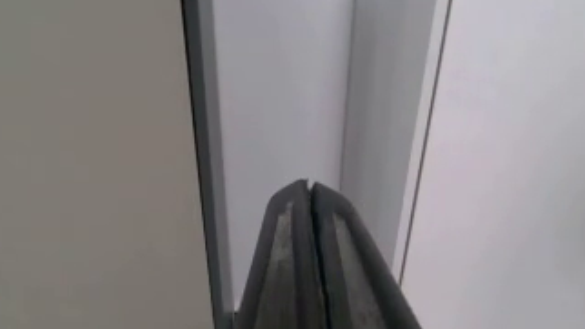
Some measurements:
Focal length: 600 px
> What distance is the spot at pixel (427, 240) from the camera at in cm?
Seen from the camera, the spot at pixel (427, 240) lies at a depth of 60.4 cm.
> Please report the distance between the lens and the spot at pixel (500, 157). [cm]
The spot at pixel (500, 157) has a depth from the camera of 55.9 cm.
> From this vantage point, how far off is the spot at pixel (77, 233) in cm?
From where the picture was taken, the spot at pixel (77, 233) is about 54.2 cm away.
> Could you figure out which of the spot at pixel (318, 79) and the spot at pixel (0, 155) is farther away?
As for the spot at pixel (318, 79) and the spot at pixel (0, 155), the farther away is the spot at pixel (318, 79).
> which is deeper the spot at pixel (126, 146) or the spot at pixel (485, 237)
Depth comparison of the spot at pixel (126, 146) and the spot at pixel (485, 237): the farther is the spot at pixel (485, 237).
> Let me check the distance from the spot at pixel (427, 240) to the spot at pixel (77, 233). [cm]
The vector from the spot at pixel (427, 240) to the spot at pixel (77, 233) has a length of 34.5 cm.
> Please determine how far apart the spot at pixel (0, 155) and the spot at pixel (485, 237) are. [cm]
Measured point to point, the spot at pixel (0, 155) and the spot at pixel (485, 237) are 46.7 cm apart.
